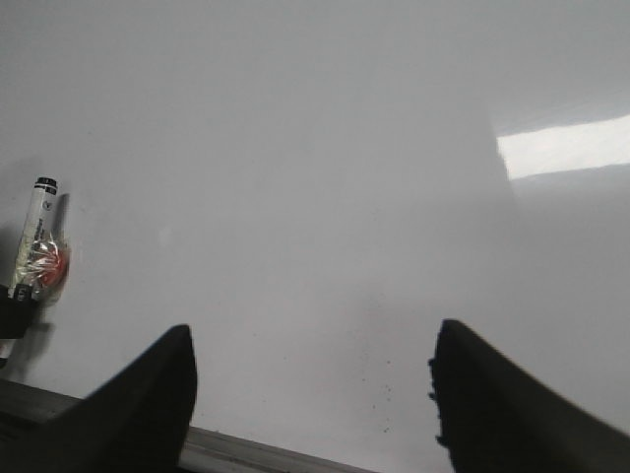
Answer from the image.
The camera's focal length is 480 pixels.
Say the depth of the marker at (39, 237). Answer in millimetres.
365mm.
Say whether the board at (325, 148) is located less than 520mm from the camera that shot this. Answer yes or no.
Yes.
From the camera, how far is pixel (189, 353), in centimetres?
10.5cm.
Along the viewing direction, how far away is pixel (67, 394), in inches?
12.8in.
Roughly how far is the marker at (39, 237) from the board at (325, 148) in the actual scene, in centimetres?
24.0cm.
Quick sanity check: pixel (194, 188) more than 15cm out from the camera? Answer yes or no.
Yes.
